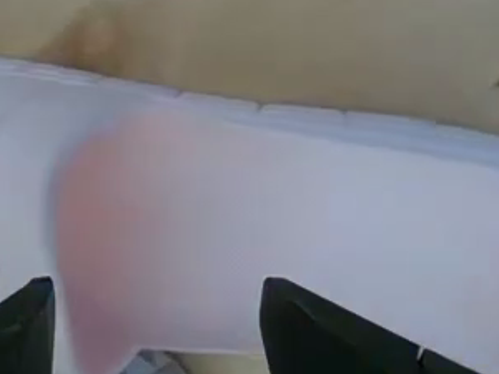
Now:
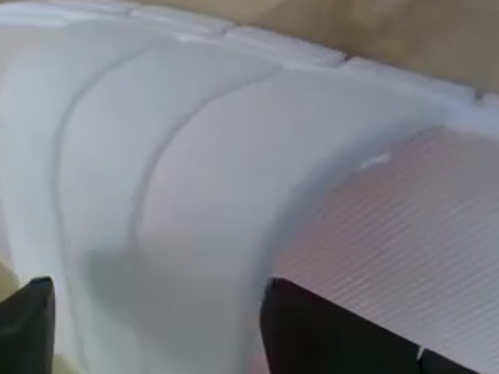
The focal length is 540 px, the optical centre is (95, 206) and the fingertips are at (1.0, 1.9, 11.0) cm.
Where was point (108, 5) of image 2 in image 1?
out of view
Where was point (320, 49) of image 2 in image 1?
[83, 72]
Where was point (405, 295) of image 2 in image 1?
[140, 230]
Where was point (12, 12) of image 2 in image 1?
out of view
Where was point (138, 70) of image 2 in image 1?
out of view
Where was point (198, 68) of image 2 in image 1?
[8, 93]
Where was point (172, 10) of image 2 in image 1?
out of view
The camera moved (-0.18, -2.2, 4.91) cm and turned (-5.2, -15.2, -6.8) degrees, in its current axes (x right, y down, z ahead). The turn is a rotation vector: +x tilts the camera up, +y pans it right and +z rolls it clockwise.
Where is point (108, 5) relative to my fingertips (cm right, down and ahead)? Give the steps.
In image 1: out of view, so can't triangulate
Depth by eye ≈ 12.0 cm
Right of the camera = (x − centre x) × depth ÷ focal length = (108 − 95) × 12.0 ÷ 540 = 0.3 cm
Down from the camera = (y − centre y) × depth ÷ focal length = (5 − 206) × 12.0 ÷ 540 = -4.5 cm
Offset = (right, down, depth) − fingertips = (0.3, -4.5, 12.0) − (1.0, 1.9, 11.0) = (-0.7, -6.4, 1.0) cm
Would closing now pinch that exact spot? no
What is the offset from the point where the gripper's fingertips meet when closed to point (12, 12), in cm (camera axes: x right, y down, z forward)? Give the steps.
In image 1: out of view, so can't triangulate
Depth by eye ≈ 13.1 cm
Right of the camera = (x − centre x) × depth ÷ focal length = (12 − 95) × 13.1 ÷ 540 = -2.0 cm
Down from the camera = (y − centre y) × depth ÷ focal length = (12 − 206) × 13.1 ÷ 540 = -4.7 cm
Offset = (right, down, depth) − fingertips = (-2.0, -4.7, 13.1) − (1.0, 1.9, 11.0) = (-3.0, -6.6, 2.1) cm
Would closing now pinch that exact spot? no
